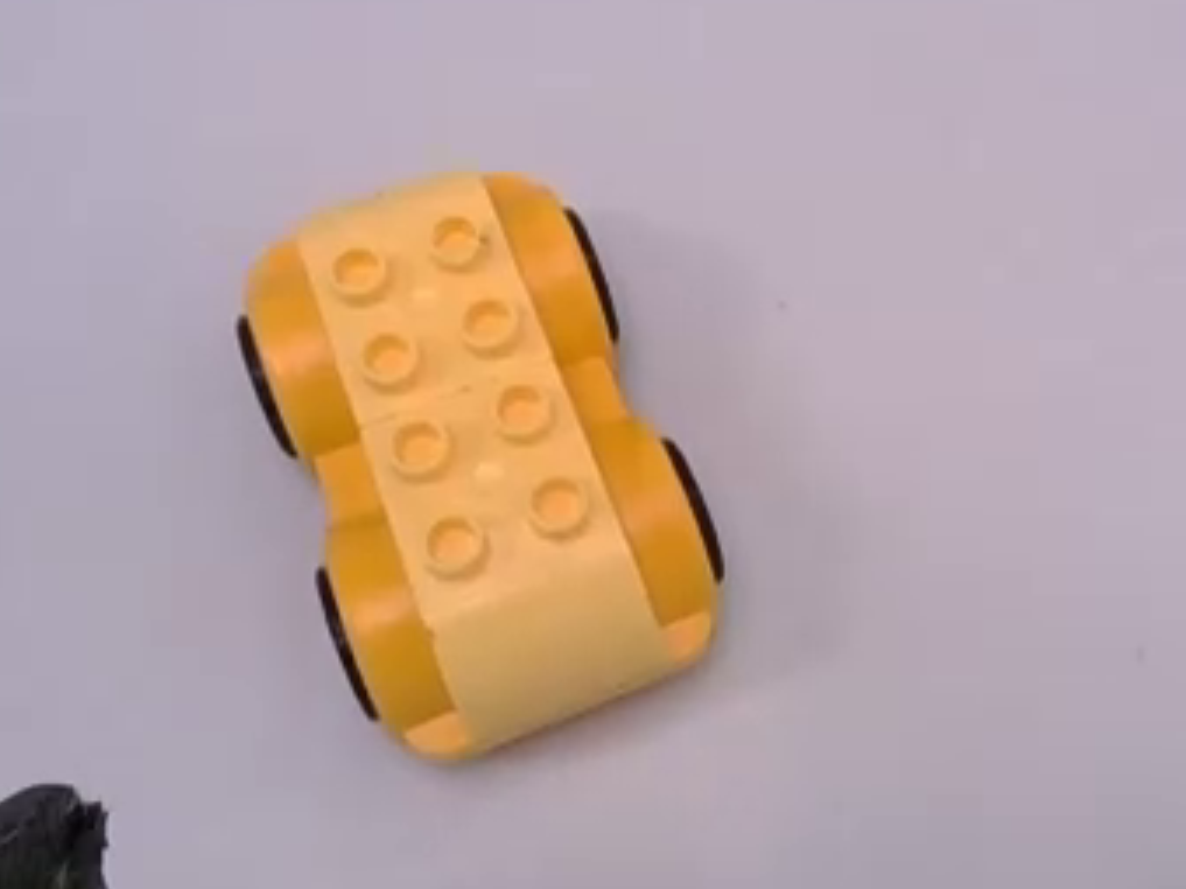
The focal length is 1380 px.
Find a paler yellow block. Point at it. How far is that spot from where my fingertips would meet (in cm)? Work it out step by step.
Where the fingertips would meet: pixel (773, 858), depth ~ 9.5 cm
Paler yellow block: pixel (523, 551), depth ~ 20.0 cm
Ahead = object depth - fingertip depth = 20.0 - 9.5 = 10.5 cm
Right of the fingertips ~ -3.6 cm
Down from the fingertips ~ -0.6 cm
Straight-line distance = sqrt(ahead**2 + right**2 + down**2) = sqrt(10.5**2 + (-3.6)**2 + (-0.6)**2) = 11.1 cm
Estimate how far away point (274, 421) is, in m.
0.222
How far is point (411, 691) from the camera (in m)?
0.202
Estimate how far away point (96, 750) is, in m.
0.221
